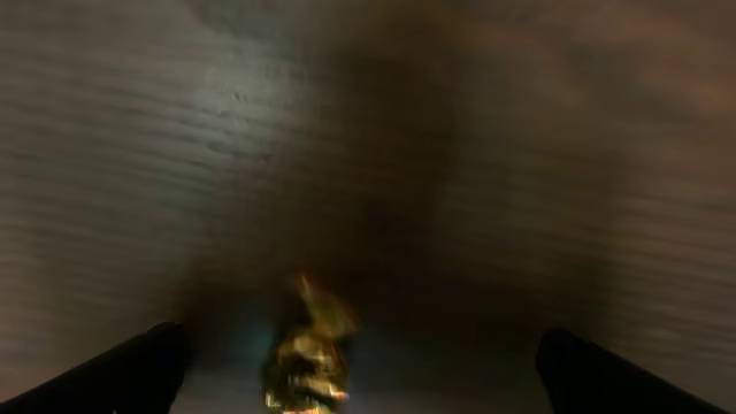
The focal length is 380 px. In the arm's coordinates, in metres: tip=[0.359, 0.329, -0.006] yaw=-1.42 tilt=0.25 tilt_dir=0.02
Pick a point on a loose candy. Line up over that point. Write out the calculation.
Loose candy: pixel (306, 357)
Where the gripper would land: (366, 320)
Offset right in the image ≈ -0.015 m
Offset up in the image ≈ -0.006 m
Image right, in the arm's axes = (cos(yaw), sin(yaw)) = (cos(-1.42), sin(-1.42)) = (0.150, -0.989)
Image up, in the arm's axes = (-sin(yaw), cos(yaw)) = (0.989, 0.150)
Move = offset right × image right + offset up × image up = -0.015 × (0.150, -0.989) + (-0.006) × (0.989, 0.150) = (-0.008, 0.014) m
Target = tip + move = (0.359, 0.329) + (-0.008, 0.014) = (0.351, 0.343) m
Length of the move = √((-0.008)² + 0.014²) = 0.016 m
Lined up already (within 0.02 m)? 0.016 < 0.02, so yes
